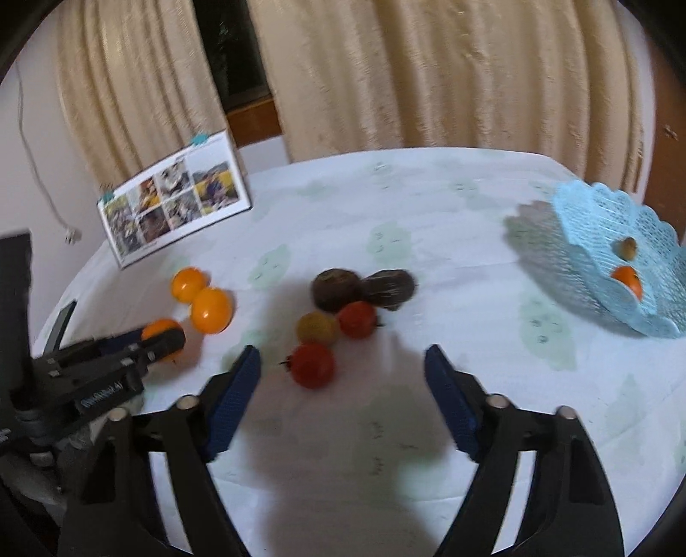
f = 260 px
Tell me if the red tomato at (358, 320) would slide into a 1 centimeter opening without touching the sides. no
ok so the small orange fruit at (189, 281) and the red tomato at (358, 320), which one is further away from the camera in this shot the small orange fruit
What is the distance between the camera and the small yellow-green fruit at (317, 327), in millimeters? around 172 millimeters
